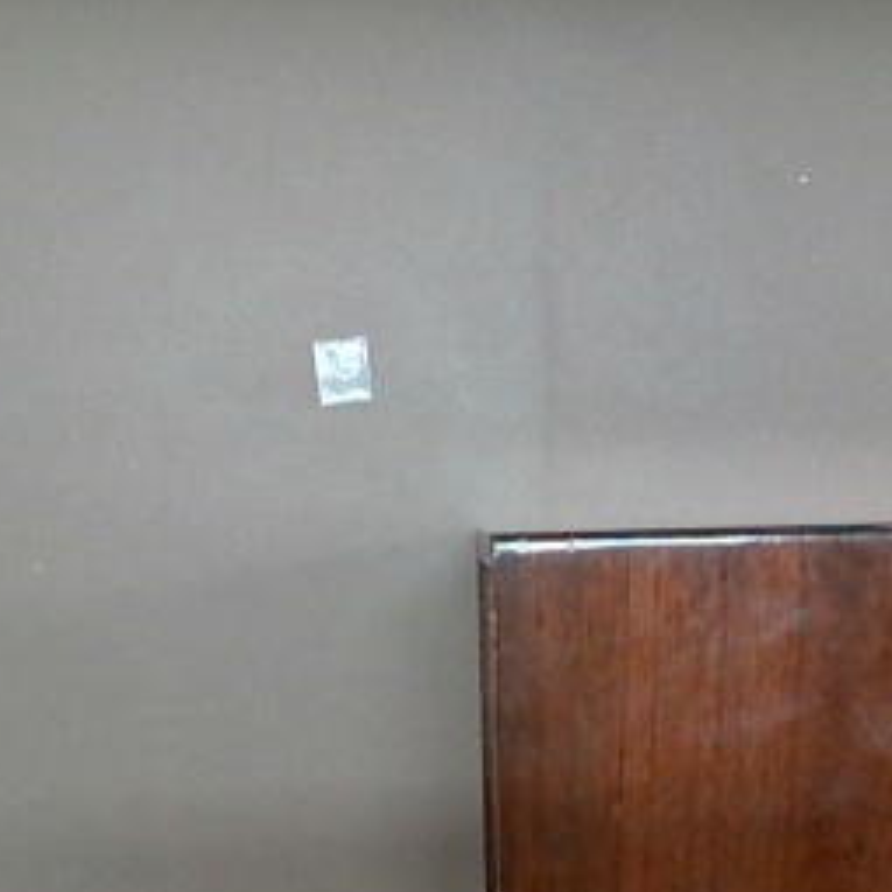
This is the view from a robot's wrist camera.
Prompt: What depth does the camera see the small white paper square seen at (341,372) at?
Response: 62.5 cm

